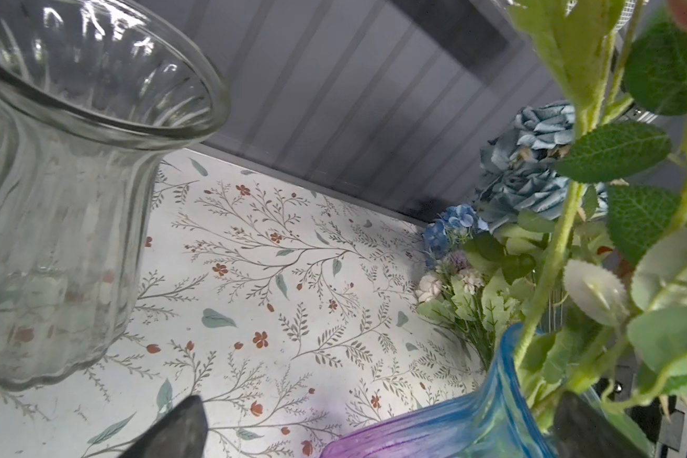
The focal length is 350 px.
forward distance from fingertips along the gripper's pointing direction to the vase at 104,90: 12.7 cm.
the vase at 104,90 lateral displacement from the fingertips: 13.8 cm to the left.
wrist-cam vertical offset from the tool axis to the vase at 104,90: 5.9 cm up.
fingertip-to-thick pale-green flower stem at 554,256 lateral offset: 9.0 cm to the right.
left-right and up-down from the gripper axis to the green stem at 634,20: 11.2 cm to the right, 8.9 cm up.
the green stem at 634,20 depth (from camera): 15.0 cm.
